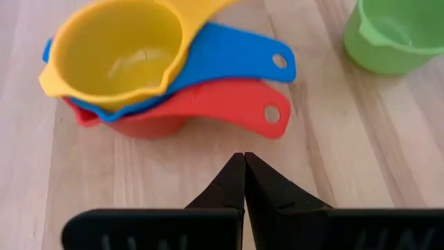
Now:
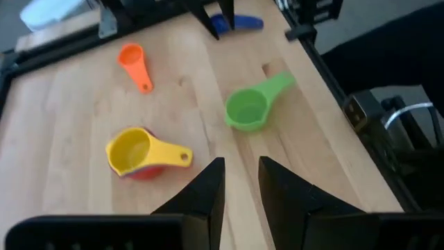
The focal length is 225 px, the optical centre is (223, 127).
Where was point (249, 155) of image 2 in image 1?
[384, 124]
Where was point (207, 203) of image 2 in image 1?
on the gripper
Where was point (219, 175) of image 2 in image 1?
on the gripper
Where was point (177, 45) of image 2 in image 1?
out of view
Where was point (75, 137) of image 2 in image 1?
out of view
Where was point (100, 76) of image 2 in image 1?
out of view
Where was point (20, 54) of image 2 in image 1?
out of view
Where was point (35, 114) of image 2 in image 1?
out of view
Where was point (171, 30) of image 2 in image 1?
out of view
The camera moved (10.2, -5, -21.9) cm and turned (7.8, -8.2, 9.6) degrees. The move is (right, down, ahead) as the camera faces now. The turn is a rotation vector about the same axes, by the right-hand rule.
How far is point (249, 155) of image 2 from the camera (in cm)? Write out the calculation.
Match in image 1: (384, 124)
Lens distortion: small
With the camera's turn undone = (384, 124) rotated by (-7.8, 8.2, -9.6) degrees = (438, 123)
Disparity in x = 438 - 249 = 189 px
Pixels from centre = 438 - 223 = 215 px
Depth = (focal length * move right - pixels from centre * move ahead) / disparity = (225 * 10.2 - 215 * (-21.9)) / 189 = (2295 - (-4708.5)) / 189 = 7003.5 / 189 = 37.1 cm
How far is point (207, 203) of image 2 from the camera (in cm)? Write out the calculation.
Match in image 1: it moves with the camera, so can't triangulate
Depth ≈ 6.1 cm
